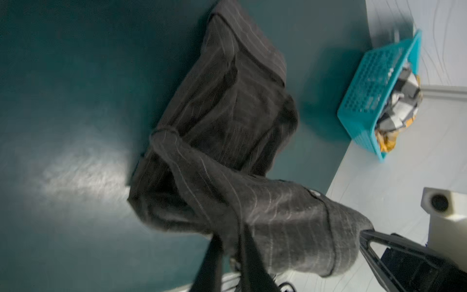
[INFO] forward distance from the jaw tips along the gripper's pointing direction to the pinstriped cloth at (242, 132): 18.8cm
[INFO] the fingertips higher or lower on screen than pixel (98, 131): lower
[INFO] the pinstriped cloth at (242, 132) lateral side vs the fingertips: right
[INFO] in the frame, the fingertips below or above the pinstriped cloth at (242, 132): below
